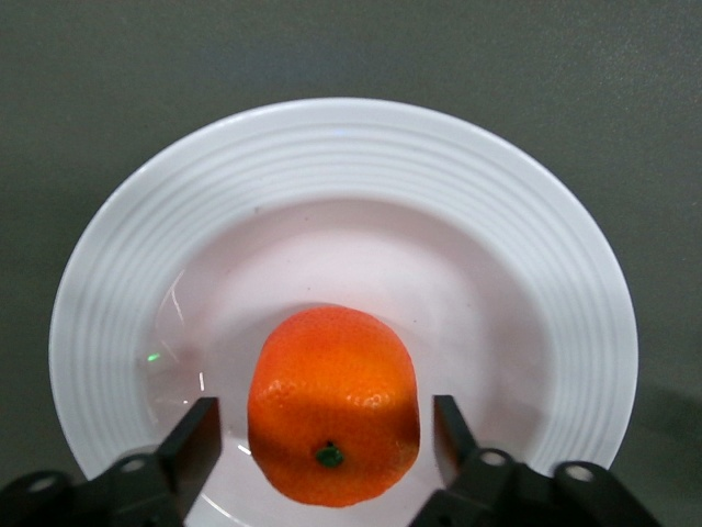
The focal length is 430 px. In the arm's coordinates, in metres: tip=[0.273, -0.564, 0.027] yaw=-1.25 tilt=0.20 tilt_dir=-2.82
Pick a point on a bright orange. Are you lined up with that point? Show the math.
Bright orange: at (332, 422)
Spot straight below the gripper: (327, 428)
Error right in the image ~ 0.004 m
Error up in the image ~ 0.023 m
Image right, in the arm's axes = (cos(yaw), sin(yaw)) = (cos(-1.25), sin(-1.25)) = (0.315, -0.949)
Image up, in the arm's axes = (-sin(yaw), cos(yaw)) = (0.949, 0.315)
Move = error right * image right + error up * image up = 0.004 * (0.315, -0.949) + 0.023 * (0.949, 0.315) = (0.023, 0.003) m
Target = tip + move = (0.273, -0.564) + (0.023, 0.003) = (0.296, -0.561) m
Length of the move = sqrt(0.023**2 + 0.003**2) = 0.023 m
Lined up (within 0.02 m)? 0.023 >= 0.02, so no
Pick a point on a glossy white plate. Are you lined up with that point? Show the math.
Glossy white plate: at (548, 275)
Spot straight below the gripper: (327, 428)
Error right in the image ~ 0.081 m
Error up in the image ~ 0.060 m
Image right, in the arm's axes = (cos(yaw), sin(yaw)) = (cos(-1.25), sin(-1.25)) = (0.315, -0.949)
Image up, in the arm's axes = (-sin(yaw), cos(yaw)) = (0.949, 0.315)
Move = error right * image right + error up * image up = 0.081 * (0.315, -0.949) + 0.060 * (0.949, 0.315) = (0.082, -0.058) m
Target = tip + move = (0.273, -0.564) + (0.082, -0.058) = (0.355, -0.622) m
Length of the move = sqrt(0.082**2 + (-0.058)**2) = 0.100 m
Lined up (within 0.02 m)? 0.100 >= 0.02, so no
